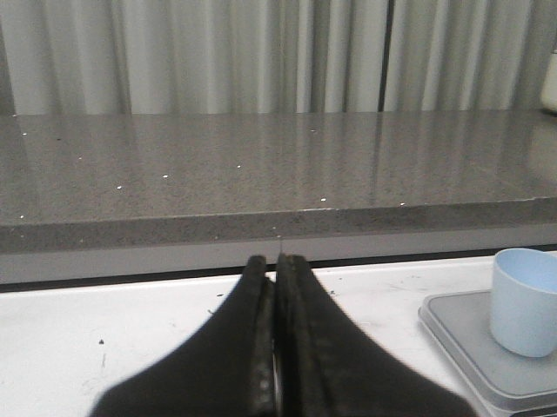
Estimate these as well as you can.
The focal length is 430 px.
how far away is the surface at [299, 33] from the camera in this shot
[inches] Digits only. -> 44.2
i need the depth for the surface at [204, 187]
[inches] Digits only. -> 25.7
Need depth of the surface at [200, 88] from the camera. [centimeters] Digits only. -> 114.2
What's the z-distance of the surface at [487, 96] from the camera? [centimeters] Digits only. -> 130.7
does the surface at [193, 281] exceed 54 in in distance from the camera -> No
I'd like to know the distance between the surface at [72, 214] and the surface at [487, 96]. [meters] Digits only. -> 1.215
